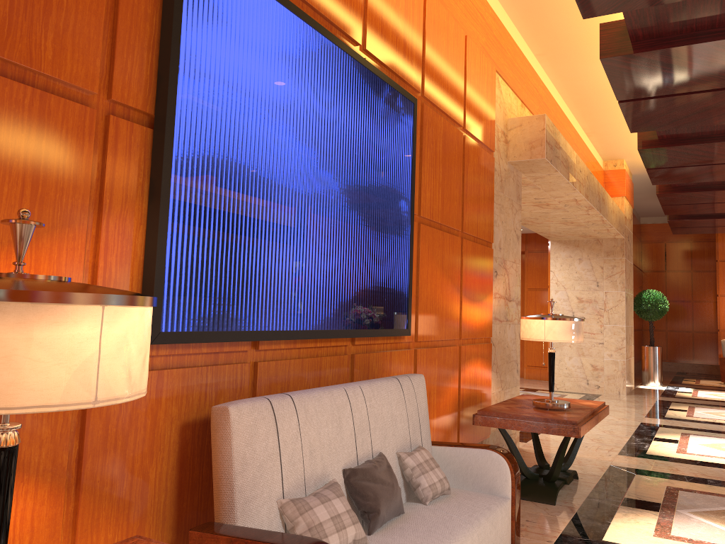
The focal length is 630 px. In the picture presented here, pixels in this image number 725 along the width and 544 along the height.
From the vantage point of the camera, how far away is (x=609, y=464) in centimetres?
556

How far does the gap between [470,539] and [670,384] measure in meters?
12.1

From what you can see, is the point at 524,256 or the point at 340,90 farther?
the point at 524,256

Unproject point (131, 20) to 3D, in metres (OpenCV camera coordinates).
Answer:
(-0.75, -0.73, 2.03)

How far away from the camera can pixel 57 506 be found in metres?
1.77

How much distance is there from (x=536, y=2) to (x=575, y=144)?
354 centimetres

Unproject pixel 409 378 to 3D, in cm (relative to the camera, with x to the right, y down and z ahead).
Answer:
(24, 68, 326)

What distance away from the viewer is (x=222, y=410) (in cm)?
208

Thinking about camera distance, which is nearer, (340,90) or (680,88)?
(340,90)

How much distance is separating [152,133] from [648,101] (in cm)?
505

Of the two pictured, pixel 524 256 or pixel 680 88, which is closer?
pixel 680 88

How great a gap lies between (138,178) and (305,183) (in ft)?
2.93

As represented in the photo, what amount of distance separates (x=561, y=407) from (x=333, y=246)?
8.02 feet

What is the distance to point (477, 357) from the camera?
16.3 feet

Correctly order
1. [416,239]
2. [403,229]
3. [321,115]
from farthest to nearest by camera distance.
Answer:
[416,239], [403,229], [321,115]

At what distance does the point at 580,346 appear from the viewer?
445 inches

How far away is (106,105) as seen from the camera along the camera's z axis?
197 cm

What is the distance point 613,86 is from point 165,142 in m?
4.51

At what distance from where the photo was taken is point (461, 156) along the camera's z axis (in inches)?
186

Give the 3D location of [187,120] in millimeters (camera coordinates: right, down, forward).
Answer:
(-603, -436, 2169)

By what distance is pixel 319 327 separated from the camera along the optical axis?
9.43 ft

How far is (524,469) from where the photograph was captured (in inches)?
179

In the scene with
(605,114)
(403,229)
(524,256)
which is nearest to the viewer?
(403,229)
